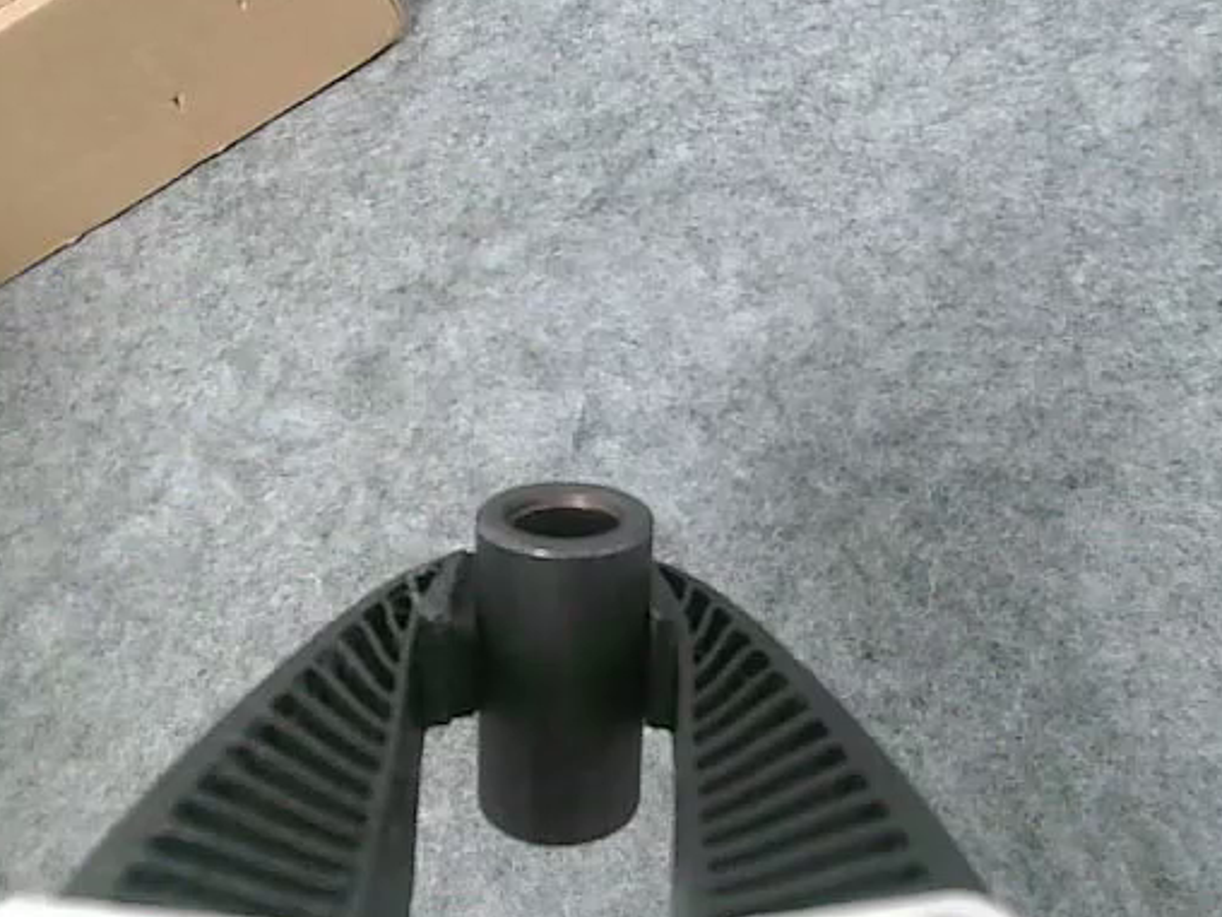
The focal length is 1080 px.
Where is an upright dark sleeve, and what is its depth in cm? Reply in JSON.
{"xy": [559, 675], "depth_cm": 12.1}
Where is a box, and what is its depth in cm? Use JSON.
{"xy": [75, 73], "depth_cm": 28.9}
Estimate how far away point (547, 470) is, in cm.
26.0
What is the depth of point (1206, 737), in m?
0.207
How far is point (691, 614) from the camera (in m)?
0.124
